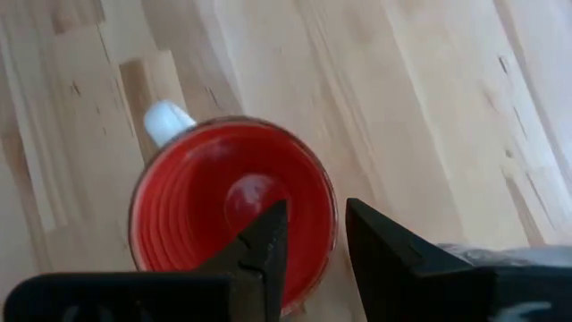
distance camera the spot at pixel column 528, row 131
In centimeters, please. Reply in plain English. Its depth is about 23.0 cm.
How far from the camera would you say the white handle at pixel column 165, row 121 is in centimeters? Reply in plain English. About 14.1 cm from the camera.
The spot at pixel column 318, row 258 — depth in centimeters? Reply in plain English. Close to 13.1 cm.
